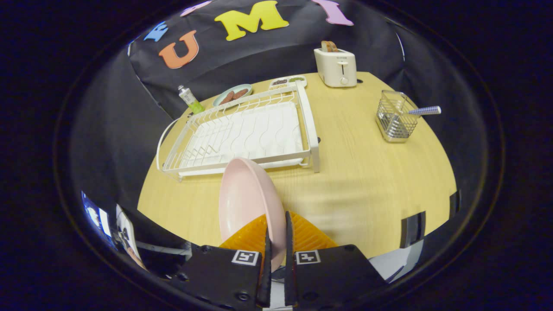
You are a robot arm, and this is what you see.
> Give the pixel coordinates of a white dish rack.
x=242, y=134
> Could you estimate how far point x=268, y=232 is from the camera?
~102 mm.
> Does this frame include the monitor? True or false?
False.
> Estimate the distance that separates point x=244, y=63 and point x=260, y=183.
~792 mm.
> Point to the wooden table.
x=367, y=181
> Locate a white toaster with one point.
x=336, y=65
